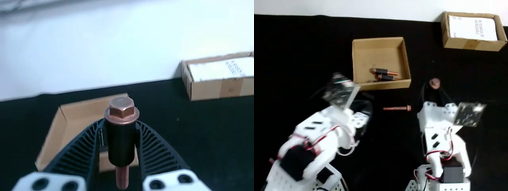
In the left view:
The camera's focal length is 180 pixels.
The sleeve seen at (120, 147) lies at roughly 12 cm from the camera.
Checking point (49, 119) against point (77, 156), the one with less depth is point (77, 156).
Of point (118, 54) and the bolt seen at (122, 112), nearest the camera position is the bolt seen at (122, 112).
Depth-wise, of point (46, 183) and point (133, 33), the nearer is point (46, 183).
